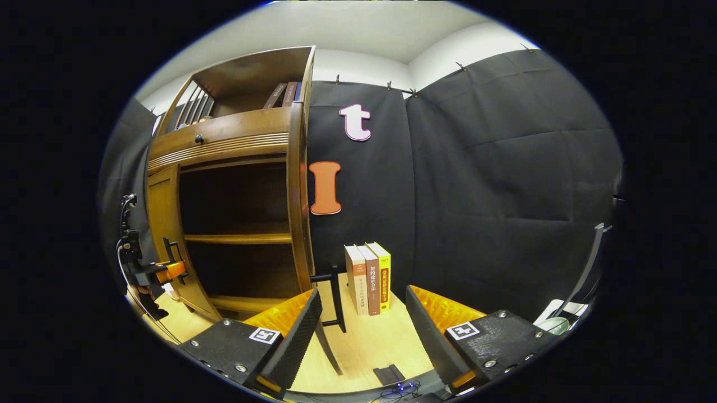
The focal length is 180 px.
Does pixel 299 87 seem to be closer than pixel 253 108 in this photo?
Yes

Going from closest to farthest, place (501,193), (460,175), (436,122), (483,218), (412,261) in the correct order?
(501,193) → (483,218) → (460,175) → (436,122) → (412,261)

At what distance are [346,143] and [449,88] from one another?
30.62 inches

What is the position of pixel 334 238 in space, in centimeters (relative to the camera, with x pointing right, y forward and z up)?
(-13.3, 93.2, -19.9)

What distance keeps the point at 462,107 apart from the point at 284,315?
3.627ft

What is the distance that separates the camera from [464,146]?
0.741 metres

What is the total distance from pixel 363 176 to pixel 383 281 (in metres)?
0.638

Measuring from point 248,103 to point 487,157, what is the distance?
1215 millimetres

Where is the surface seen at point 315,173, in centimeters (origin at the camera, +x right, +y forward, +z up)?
(-22.8, 89.1, 19.2)

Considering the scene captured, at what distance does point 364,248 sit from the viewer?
61.9cm

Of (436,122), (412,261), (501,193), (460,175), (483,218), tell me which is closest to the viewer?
(501,193)

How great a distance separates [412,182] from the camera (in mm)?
1034

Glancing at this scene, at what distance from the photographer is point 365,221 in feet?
3.189

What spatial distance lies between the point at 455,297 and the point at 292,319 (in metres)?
1.000

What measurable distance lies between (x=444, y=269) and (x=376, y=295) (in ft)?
1.754

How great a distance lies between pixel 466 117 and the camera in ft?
2.281

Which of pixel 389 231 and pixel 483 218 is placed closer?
pixel 483 218

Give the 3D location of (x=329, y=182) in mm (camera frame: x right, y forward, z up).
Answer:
(-158, 910, 137)

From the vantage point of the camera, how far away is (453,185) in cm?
81.9

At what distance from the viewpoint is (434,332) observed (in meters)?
0.067

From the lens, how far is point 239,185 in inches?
26.68

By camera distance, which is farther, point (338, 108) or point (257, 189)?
point (338, 108)

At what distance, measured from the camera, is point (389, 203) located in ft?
3.288
